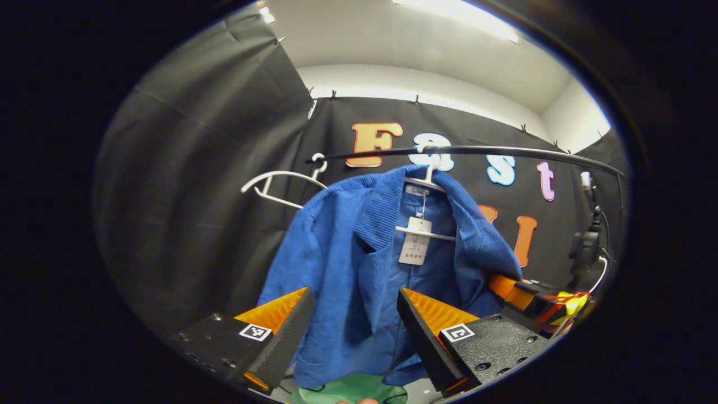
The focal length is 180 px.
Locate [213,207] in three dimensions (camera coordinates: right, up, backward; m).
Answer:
(-0.522, -0.010, -0.496)

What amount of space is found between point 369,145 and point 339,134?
197mm

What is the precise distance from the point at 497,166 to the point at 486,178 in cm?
11.4

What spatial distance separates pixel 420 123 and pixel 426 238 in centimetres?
81.3

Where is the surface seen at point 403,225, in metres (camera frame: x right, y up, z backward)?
(0.073, -0.038, -0.282)

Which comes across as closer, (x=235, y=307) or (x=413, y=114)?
(x=235, y=307)

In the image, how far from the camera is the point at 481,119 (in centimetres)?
75.0

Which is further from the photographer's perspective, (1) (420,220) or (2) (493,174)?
(2) (493,174)

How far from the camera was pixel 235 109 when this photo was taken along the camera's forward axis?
1.569 feet

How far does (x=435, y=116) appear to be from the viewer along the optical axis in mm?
819

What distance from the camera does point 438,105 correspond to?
0.837m

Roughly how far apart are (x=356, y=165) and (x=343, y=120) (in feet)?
1.169

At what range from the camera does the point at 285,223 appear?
34.63 inches

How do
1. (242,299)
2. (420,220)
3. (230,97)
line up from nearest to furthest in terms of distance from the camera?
(420,220) → (230,97) → (242,299)

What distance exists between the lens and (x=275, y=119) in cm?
72.4

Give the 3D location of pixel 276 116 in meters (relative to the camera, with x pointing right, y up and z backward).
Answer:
(-0.405, 0.493, -0.722)

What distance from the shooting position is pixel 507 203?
602mm

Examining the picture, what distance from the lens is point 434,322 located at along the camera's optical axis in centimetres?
8.0

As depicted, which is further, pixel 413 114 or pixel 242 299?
pixel 413 114

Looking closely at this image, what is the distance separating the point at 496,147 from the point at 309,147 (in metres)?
0.901

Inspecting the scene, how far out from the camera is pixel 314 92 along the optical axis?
39.25 inches

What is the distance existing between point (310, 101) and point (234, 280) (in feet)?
3.997

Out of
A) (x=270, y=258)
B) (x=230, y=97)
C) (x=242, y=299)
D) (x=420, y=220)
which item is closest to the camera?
(x=420, y=220)
